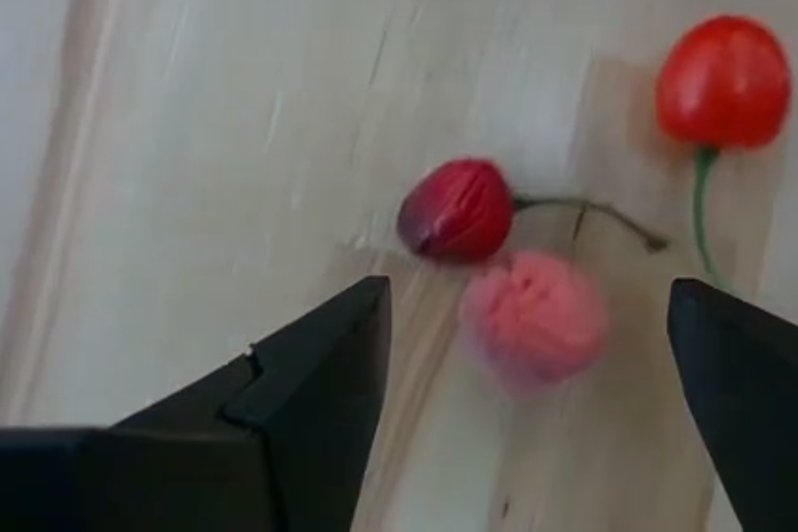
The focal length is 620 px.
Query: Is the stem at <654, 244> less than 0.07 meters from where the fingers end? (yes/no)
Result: Yes
